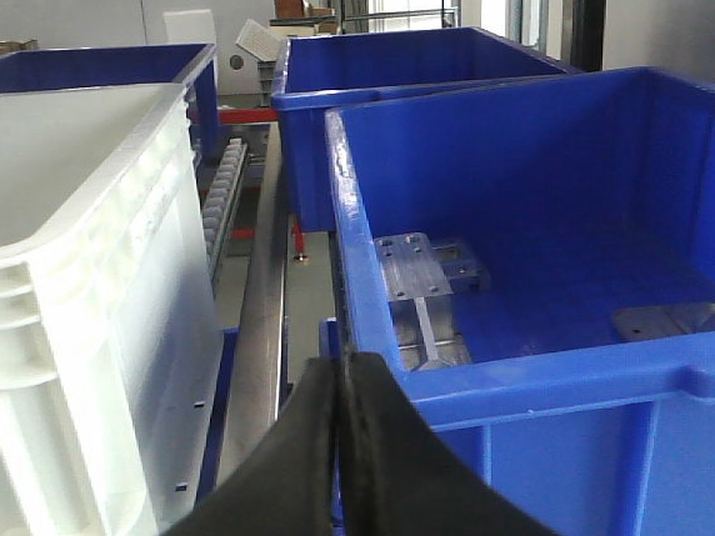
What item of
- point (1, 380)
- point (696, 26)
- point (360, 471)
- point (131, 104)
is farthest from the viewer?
point (696, 26)

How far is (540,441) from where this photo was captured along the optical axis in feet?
0.85

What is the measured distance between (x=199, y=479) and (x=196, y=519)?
0.36 m

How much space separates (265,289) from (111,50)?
649 mm

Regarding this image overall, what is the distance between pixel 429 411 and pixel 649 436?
9.5cm

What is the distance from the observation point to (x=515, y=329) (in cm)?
57.5

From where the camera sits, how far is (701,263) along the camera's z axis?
2.012 feet

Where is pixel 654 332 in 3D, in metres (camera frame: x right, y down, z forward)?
(0.248, 0.054, 0.528)

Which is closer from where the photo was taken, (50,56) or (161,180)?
(161,180)

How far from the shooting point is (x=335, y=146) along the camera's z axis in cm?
50.3

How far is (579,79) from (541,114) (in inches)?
2.10

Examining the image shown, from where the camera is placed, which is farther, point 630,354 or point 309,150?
point 309,150

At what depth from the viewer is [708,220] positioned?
597mm

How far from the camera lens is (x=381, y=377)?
0.10 meters

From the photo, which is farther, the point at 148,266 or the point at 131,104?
the point at 131,104

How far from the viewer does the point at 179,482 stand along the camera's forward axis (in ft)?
1.31

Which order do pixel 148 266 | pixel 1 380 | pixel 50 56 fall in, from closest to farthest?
pixel 1 380
pixel 148 266
pixel 50 56

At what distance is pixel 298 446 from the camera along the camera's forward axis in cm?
8.2

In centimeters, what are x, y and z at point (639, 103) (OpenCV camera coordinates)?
(31.6, -18.6, 69.5)

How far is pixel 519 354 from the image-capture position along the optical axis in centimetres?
53.9

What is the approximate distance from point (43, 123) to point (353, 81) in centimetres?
77.4

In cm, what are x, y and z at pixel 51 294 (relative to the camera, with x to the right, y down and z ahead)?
(-10.6, 0.9, 21.4)

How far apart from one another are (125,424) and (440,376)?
0.452ft
